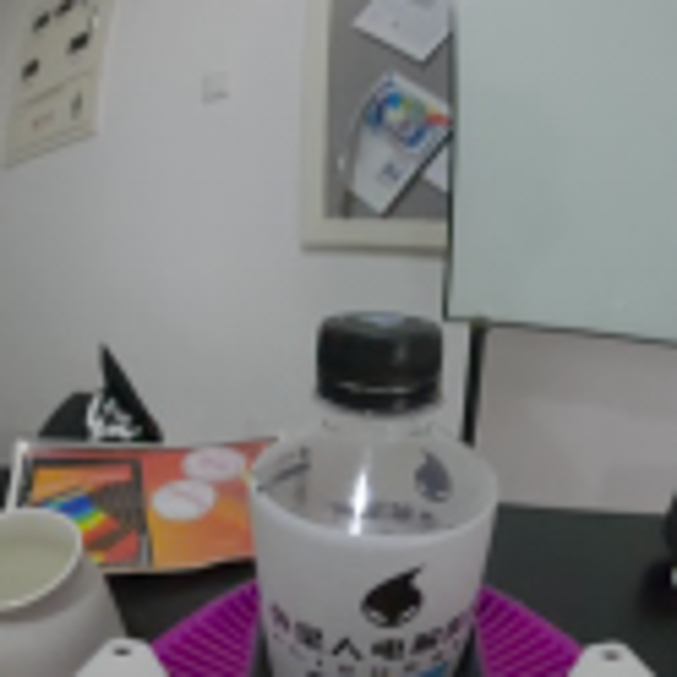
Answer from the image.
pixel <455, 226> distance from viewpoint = 639 mm
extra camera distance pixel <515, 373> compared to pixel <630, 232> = 495 mm
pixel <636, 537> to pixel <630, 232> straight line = 443 mm
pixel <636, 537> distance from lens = 310 mm
